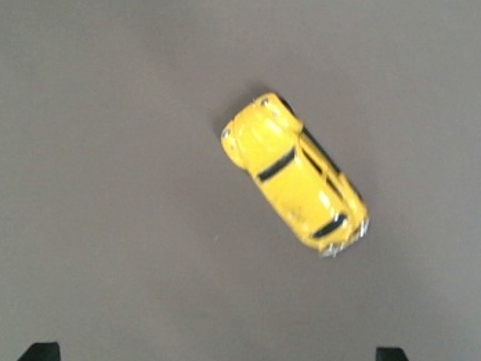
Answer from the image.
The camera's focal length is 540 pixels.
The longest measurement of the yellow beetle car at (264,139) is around 11 cm.
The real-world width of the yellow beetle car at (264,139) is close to 5 cm.
